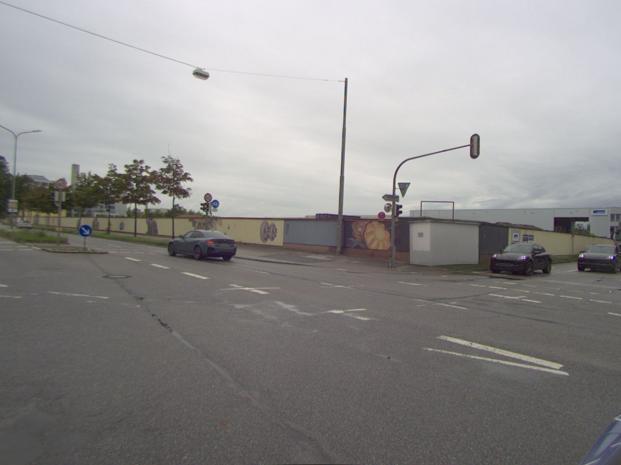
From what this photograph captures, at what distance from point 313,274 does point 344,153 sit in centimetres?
1266

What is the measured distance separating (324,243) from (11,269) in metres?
18.1

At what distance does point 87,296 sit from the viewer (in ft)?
25.3

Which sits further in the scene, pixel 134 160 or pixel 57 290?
pixel 134 160

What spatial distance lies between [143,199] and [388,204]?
25.9 metres

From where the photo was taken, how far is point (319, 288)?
1054 cm

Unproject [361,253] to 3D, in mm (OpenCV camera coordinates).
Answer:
(3282, 1264, 24415)

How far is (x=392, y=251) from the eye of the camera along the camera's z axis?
19.7 m

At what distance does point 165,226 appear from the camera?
4641 centimetres

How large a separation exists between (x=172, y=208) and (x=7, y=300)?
958 inches

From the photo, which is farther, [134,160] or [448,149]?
[134,160]

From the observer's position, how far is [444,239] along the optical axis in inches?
823

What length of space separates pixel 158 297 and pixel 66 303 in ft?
5.39

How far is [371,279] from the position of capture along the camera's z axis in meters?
13.5

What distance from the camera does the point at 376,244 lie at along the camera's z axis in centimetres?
2356

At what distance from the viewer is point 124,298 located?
748cm

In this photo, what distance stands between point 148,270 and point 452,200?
15.8 m

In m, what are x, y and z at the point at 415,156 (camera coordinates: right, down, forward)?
(5.22, -3.62, 18.98)

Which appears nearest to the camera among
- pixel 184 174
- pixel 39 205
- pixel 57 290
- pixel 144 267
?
pixel 57 290

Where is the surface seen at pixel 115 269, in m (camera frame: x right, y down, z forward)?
(-6.11, 1.13, 12.19)

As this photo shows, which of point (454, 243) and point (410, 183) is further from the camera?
point (454, 243)

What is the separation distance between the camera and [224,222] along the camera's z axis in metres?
36.5

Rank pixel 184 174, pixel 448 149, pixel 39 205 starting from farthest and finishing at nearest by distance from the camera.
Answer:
1. pixel 39 205
2. pixel 184 174
3. pixel 448 149
